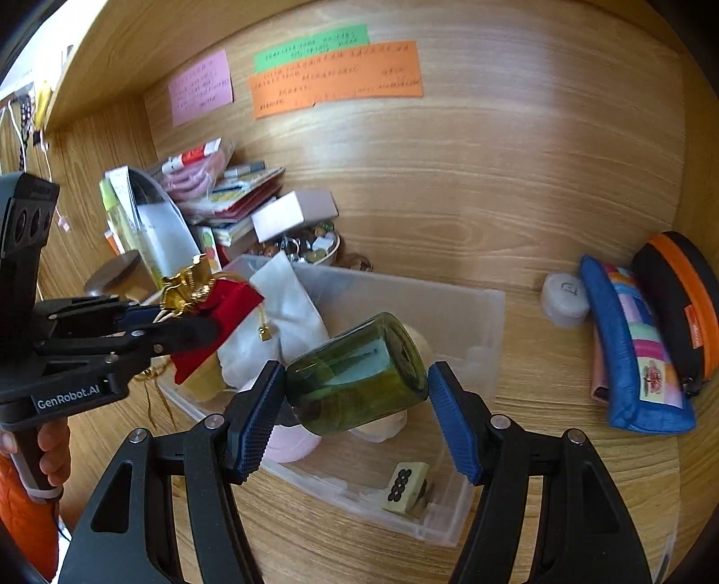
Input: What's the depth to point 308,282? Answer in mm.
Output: 249
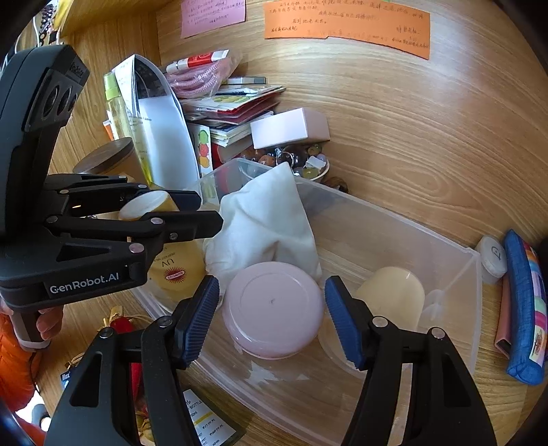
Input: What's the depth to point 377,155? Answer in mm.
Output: 234
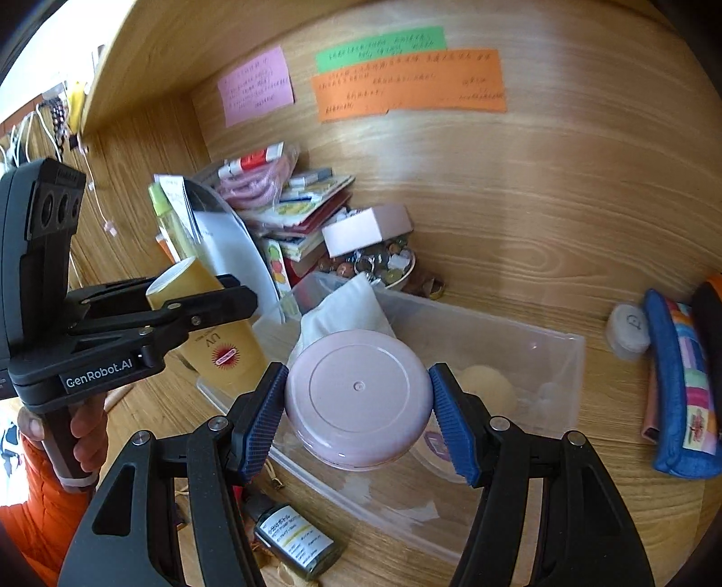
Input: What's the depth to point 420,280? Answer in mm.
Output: 337
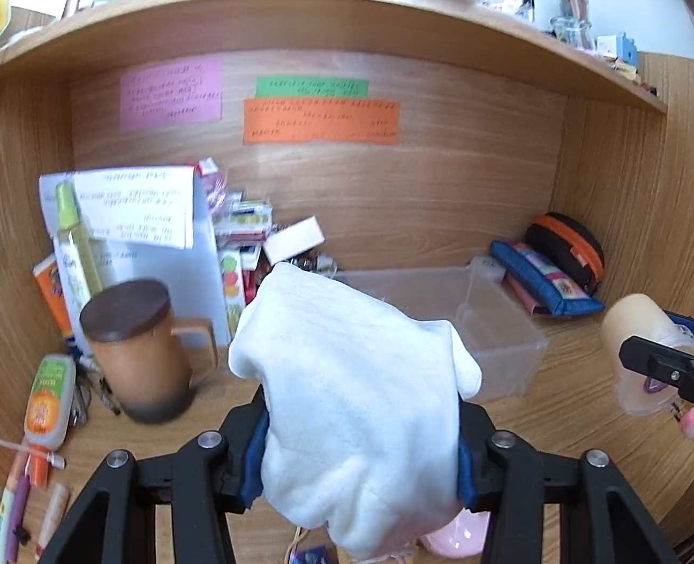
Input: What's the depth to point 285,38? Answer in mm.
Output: 287
